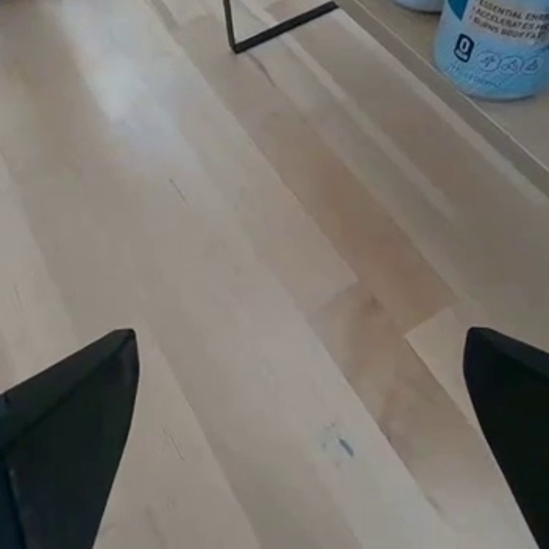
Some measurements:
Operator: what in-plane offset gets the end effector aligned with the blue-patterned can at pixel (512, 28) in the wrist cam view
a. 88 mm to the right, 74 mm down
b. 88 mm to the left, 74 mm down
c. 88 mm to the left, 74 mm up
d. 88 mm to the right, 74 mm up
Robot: d
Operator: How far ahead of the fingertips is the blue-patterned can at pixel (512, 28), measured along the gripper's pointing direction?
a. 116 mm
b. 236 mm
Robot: a
